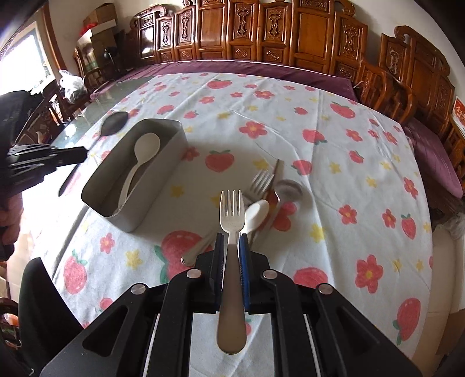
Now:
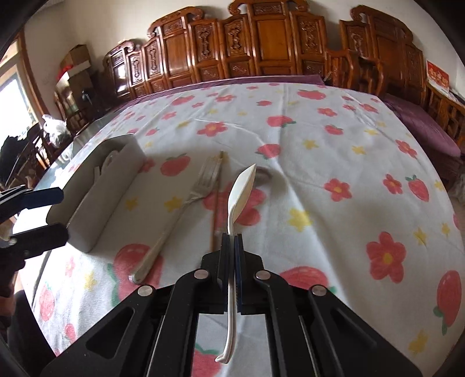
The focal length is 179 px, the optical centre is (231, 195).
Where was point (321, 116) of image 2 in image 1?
[348, 139]
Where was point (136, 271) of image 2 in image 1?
[187, 255]
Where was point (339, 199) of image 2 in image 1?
[347, 223]
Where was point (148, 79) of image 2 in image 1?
[177, 46]
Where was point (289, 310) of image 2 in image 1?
on the gripper
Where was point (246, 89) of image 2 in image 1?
[283, 88]
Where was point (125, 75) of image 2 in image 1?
[152, 38]
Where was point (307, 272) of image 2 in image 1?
[316, 272]
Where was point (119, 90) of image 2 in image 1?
[144, 52]
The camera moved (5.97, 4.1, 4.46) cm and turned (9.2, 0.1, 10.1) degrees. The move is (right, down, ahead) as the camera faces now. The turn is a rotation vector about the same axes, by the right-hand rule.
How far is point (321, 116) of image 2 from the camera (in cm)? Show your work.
Match in image 1: (348, 139)
Lens distortion: too large to triangulate
Depth ≈ 29.4 cm
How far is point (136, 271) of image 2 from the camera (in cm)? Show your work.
Match in image 1: (187, 255)
Lens distortion: too large to triangulate
Depth ≈ 15.9 cm
